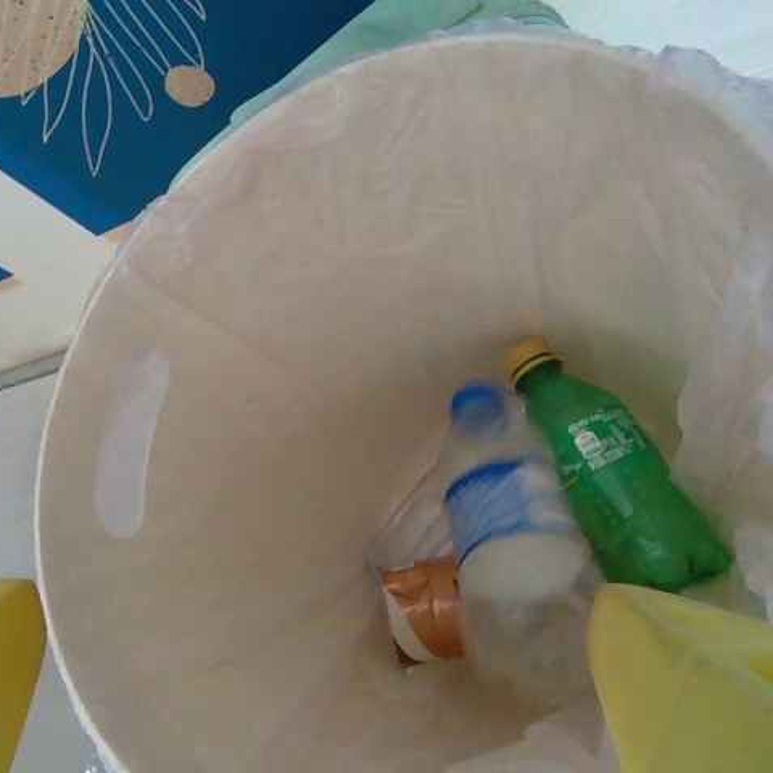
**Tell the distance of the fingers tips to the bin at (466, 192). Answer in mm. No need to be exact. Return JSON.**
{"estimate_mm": 240}

